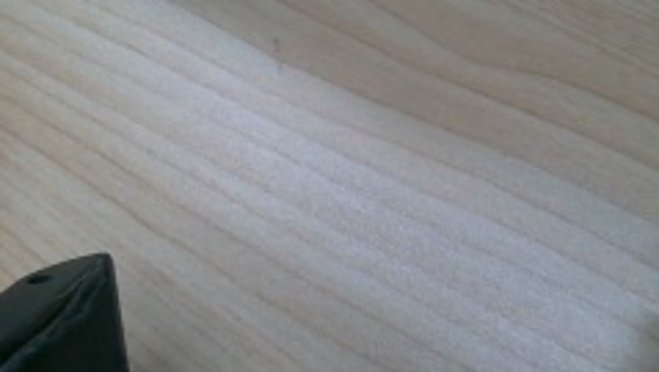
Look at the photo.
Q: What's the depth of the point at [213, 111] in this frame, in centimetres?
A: Close to 12.3 centimetres.
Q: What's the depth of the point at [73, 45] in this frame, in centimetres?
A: Close to 13.4 centimetres.
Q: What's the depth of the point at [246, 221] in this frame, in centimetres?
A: Close to 11.0 centimetres.
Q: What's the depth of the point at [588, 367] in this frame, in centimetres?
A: Close to 9.3 centimetres.
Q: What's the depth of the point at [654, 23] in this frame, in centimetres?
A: Close to 12.8 centimetres.
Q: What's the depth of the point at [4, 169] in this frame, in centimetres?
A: Close to 11.9 centimetres.
